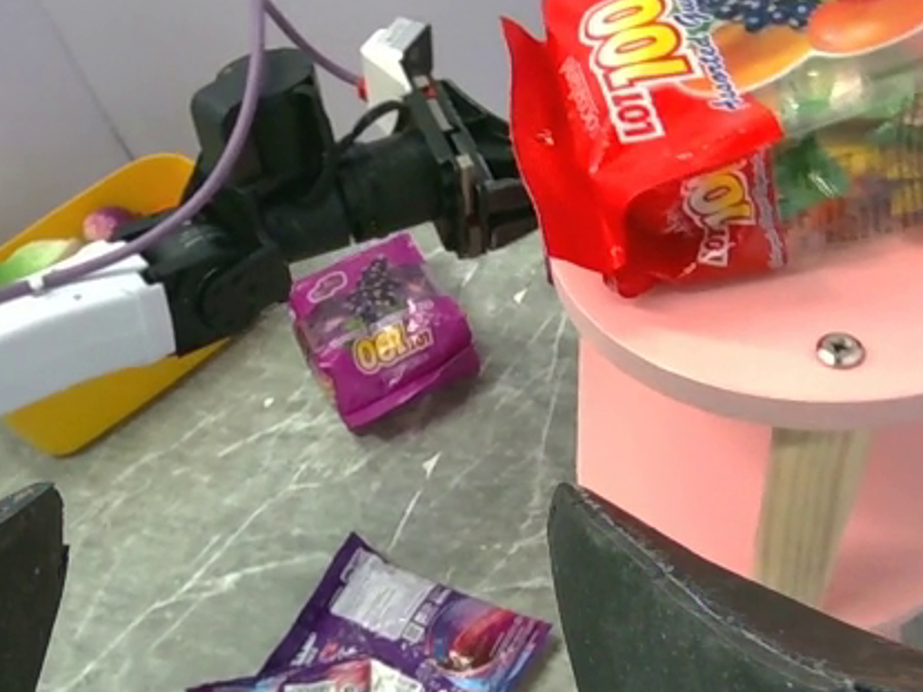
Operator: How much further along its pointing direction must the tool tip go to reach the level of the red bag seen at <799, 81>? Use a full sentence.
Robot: The gripper's remaining advance to be level with the red bag seen at <799, 81> is 16.6 cm.
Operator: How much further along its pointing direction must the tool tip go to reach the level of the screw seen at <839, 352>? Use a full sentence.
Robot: The gripper's remaining advance to be level with the screw seen at <839, 352> is 9.9 cm.
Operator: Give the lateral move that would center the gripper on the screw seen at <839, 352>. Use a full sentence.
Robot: The horizontal offset in the image from the tool tip to the screw seen at <839, 352> is 15.8 cm right.
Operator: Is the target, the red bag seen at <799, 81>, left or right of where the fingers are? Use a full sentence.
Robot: To bring the tool in line with the red bag seen at <799, 81>, nudge it right.
